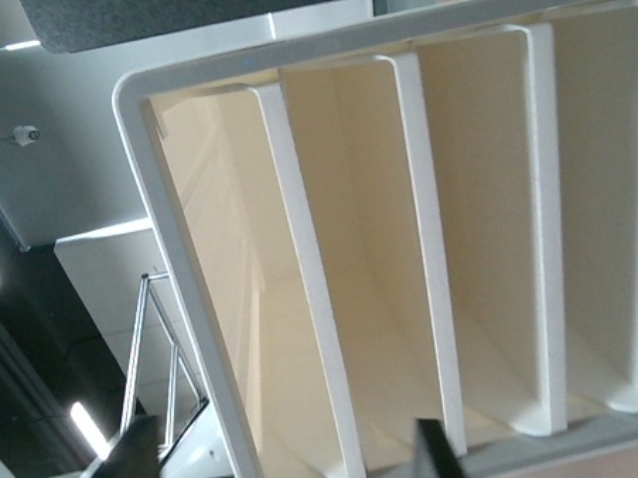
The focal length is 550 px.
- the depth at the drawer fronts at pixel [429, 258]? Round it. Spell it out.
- thirty centimetres
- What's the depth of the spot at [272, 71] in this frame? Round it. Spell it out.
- twenty-six centimetres
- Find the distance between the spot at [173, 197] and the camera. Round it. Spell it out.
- twenty-seven centimetres
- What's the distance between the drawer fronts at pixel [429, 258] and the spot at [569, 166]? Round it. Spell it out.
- eleven centimetres
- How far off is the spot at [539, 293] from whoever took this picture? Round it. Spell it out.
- thirty-three centimetres
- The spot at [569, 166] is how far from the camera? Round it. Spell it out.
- thirty-four centimetres
